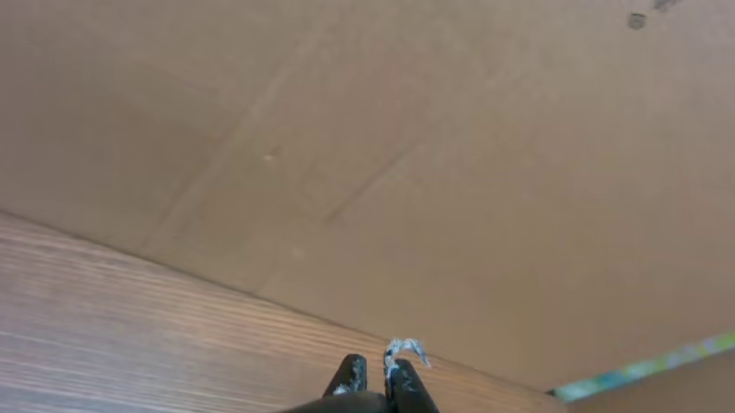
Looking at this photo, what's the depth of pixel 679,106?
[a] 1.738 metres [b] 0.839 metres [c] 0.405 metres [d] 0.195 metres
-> [c]
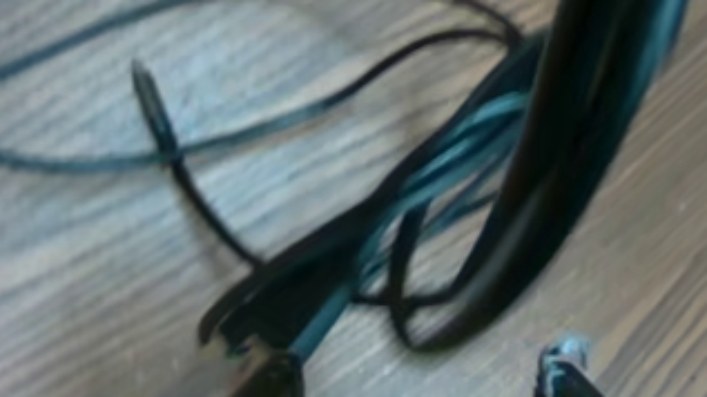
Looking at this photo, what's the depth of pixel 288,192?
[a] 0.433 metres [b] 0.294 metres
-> [b]
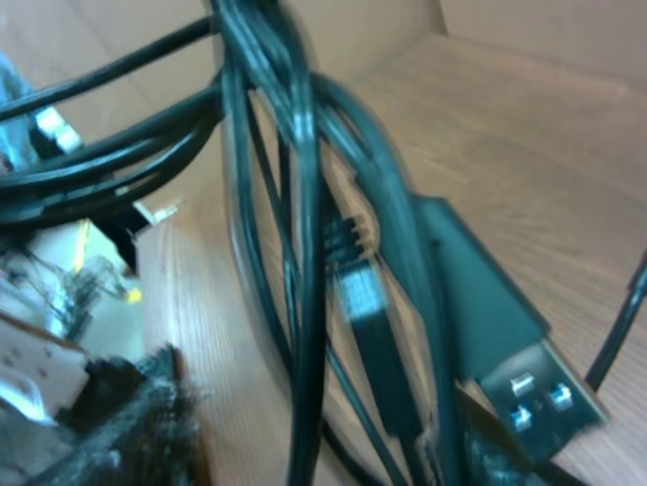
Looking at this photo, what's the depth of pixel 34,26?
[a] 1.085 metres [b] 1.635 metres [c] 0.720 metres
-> [c]
